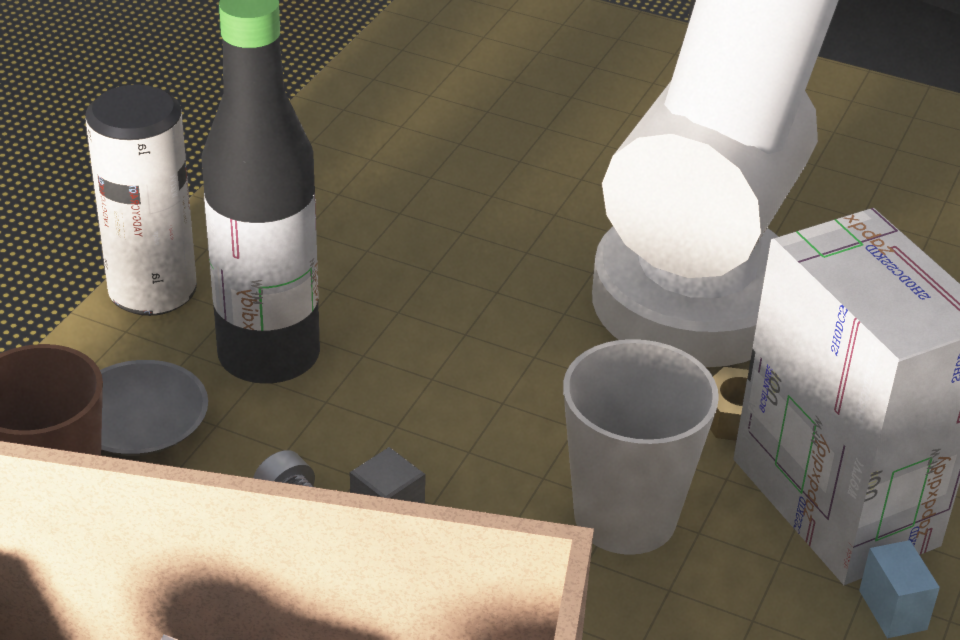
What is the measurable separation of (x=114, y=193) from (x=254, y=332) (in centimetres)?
11.2

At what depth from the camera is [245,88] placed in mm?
915

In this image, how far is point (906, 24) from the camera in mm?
2237

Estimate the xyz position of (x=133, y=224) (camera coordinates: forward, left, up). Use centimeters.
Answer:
(102.0, 19.8, 5.5)

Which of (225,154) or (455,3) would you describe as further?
(455,3)

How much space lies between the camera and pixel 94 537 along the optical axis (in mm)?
756

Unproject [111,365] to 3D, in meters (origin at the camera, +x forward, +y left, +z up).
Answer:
(1.010, 0.209, -0.026)

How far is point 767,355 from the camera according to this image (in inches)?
36.42

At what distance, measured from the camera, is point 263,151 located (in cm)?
93.1

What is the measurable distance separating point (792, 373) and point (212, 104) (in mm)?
1689

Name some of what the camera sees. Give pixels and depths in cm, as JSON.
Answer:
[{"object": "box", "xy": [855, 391], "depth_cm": 86.1}, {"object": "can", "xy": [142, 198], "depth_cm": 100.9}]

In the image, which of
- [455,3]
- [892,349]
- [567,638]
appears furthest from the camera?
[455,3]

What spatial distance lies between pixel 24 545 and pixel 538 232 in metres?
0.469

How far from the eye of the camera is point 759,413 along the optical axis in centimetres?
94.9

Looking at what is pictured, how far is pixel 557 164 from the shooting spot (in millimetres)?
1204

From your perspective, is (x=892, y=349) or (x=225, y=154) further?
(x=225, y=154)

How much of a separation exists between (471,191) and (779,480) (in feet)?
1.077

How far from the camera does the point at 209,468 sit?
0.971 metres
